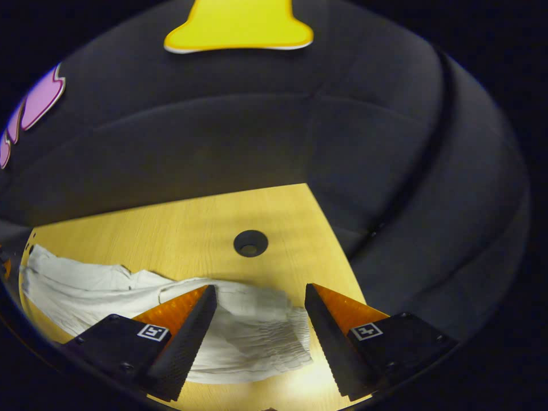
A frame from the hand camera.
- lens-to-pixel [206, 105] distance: 7 in
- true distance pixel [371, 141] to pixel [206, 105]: 10 in
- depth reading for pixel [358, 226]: 18 in
